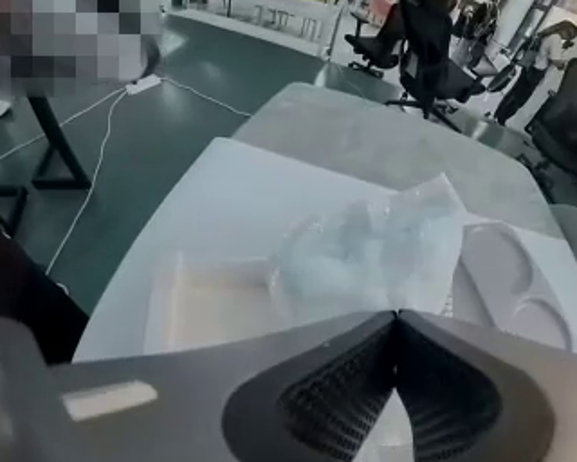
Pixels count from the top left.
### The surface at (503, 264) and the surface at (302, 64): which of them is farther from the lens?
the surface at (302, 64)

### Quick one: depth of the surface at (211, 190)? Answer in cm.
35.2 cm

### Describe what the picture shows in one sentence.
A dark gripper is held over a white table with a clear plastic bag between a shallow pale tray and a light grey tray with rounded recesses, in a room with a dark green floor and black office chairs in the background.

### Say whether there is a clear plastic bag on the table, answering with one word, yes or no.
Yes

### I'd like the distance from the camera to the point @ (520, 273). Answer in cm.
22.2 cm

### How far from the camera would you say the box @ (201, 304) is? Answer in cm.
27.7 cm

